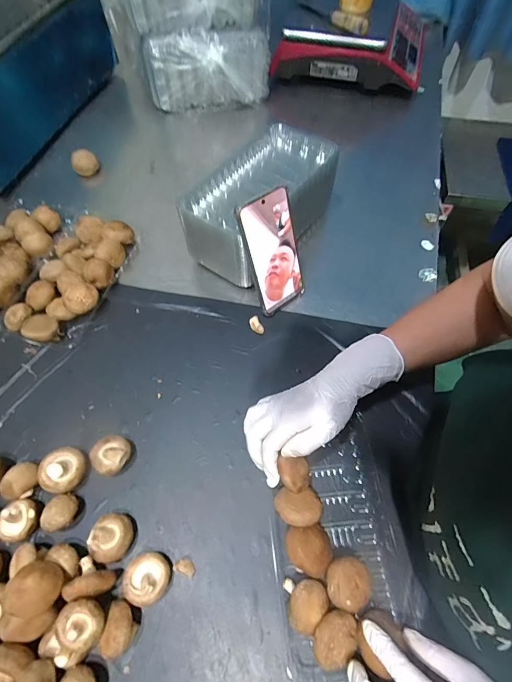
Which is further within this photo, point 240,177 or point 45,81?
point 45,81

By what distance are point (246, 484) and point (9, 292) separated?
422 millimetres

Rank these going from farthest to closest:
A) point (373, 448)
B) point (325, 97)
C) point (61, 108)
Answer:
point (325, 97) → point (61, 108) → point (373, 448)

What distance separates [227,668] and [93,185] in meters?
0.740

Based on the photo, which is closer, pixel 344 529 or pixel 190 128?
pixel 344 529

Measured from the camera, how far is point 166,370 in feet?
1.540

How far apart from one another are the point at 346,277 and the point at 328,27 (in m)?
0.560

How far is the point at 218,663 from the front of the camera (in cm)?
32.2

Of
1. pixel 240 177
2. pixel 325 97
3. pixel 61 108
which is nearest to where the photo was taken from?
pixel 240 177

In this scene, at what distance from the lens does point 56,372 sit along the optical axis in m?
0.470

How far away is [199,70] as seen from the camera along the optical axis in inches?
27.22

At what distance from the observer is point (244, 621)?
33.7cm

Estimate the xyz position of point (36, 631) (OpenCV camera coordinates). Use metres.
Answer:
(-0.196, 0.259, 0.314)

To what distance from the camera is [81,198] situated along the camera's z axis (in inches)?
25.21

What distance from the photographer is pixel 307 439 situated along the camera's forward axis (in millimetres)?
347

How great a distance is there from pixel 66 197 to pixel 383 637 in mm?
766

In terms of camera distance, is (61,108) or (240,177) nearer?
(240,177)

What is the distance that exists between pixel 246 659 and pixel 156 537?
138mm

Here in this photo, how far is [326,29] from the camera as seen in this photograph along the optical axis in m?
0.705

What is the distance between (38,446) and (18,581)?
15.0 cm

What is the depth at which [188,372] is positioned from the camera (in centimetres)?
46.7

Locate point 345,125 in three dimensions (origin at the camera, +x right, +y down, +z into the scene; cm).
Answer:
(22.0, -52.9, 86.1)

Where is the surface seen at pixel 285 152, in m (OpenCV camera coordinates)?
(0.047, -0.298, 0.556)
